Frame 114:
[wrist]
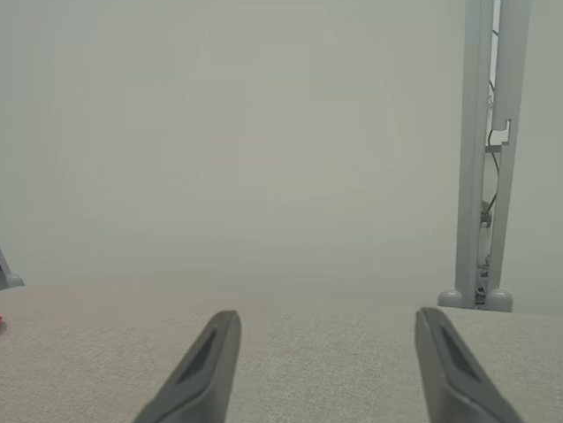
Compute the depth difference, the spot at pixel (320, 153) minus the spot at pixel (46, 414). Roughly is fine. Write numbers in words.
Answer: three hundred seventy-two millimetres
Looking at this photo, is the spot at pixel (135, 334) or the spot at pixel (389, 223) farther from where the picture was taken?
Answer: the spot at pixel (389, 223)
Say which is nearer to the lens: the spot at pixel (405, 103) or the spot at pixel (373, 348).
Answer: the spot at pixel (373, 348)
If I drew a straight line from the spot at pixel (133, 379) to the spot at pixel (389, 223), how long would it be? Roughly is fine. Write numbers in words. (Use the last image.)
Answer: four hundred sixty-two millimetres
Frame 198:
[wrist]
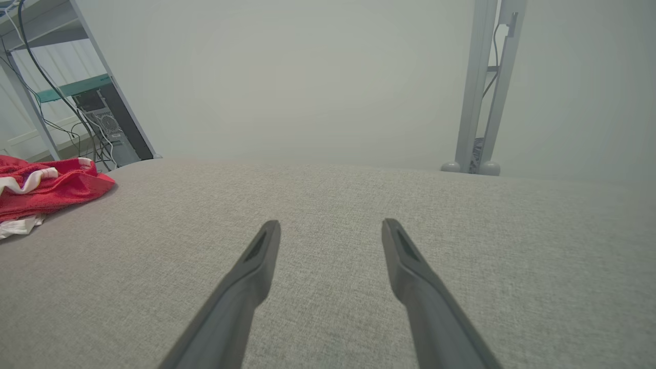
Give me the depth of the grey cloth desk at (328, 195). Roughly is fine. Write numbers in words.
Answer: two hundred sixty-six millimetres
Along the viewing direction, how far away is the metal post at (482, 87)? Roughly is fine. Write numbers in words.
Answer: four hundred fifty-nine millimetres
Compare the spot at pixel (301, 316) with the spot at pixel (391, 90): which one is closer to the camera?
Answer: the spot at pixel (301, 316)
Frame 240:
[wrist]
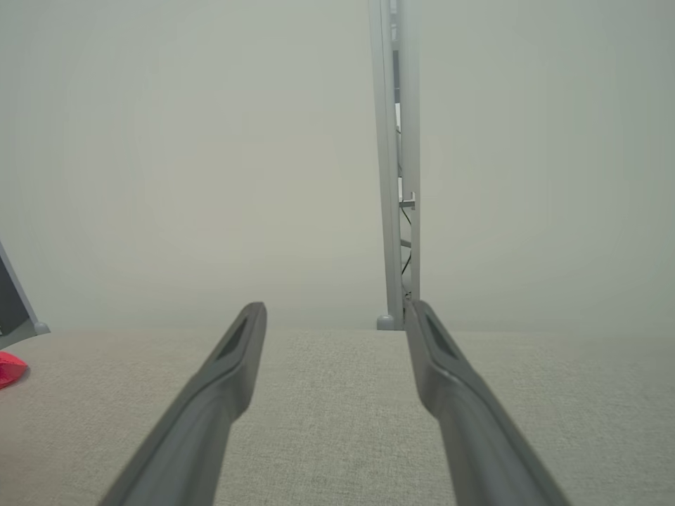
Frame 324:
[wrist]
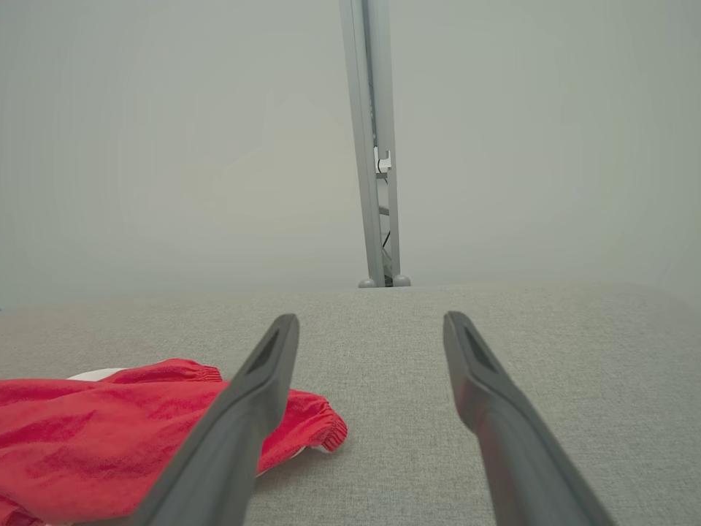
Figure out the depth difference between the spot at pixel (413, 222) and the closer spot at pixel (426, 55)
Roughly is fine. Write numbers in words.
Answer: one hundred eighteen millimetres
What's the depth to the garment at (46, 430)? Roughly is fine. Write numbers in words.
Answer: two hundred sixty millimetres
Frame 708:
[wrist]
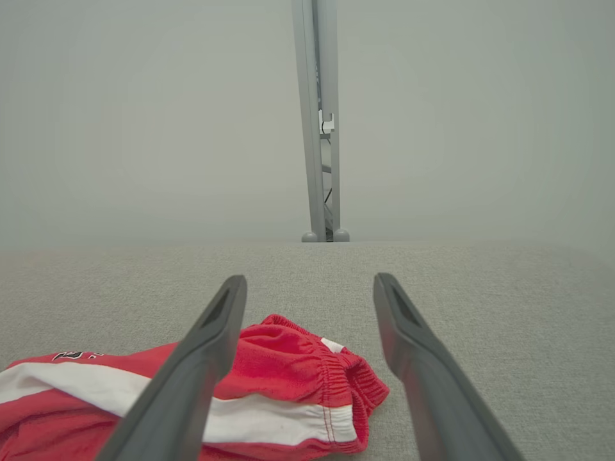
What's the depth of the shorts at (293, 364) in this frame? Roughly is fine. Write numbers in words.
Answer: one hundred eighty-four millimetres
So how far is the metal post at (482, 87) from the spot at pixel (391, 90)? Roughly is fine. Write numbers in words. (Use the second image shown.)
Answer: one hundred sixty-five millimetres
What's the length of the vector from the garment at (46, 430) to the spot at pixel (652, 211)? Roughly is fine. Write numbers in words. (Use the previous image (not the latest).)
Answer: nine hundred twenty-five millimetres
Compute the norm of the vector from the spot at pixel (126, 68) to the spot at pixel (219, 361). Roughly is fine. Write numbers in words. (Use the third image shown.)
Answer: eight hundred eight millimetres
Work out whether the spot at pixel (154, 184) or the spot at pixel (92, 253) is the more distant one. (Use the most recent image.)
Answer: the spot at pixel (154, 184)
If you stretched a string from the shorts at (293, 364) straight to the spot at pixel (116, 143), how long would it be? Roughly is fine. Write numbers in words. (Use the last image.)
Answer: seven hundred seventeen millimetres
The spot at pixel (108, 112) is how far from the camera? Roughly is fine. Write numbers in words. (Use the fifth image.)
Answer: six hundred seventy-seven millimetres
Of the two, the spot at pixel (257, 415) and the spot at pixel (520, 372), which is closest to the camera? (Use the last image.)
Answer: the spot at pixel (257, 415)
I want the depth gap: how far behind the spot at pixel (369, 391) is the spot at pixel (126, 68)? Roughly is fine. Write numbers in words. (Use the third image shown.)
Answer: three hundred forty-one millimetres
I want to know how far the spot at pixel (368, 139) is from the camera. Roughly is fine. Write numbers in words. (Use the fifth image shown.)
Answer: six hundred seventy-one millimetres
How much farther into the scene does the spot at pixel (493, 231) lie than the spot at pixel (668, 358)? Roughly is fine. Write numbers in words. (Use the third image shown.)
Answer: three hundred seven millimetres
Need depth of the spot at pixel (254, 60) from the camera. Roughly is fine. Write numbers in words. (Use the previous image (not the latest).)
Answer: six hundred fifty-five millimetres
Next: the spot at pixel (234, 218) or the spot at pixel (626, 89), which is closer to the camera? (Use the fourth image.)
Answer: the spot at pixel (626, 89)
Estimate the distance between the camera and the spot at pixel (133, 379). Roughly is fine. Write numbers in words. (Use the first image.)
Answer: three hundred fifty-one millimetres
